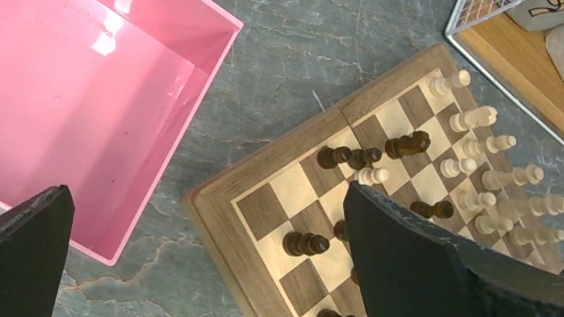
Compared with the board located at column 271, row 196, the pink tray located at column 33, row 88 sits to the left in the photo.
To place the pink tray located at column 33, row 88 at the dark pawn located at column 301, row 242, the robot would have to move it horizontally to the right in the image.
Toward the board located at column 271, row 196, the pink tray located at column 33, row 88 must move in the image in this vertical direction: down.
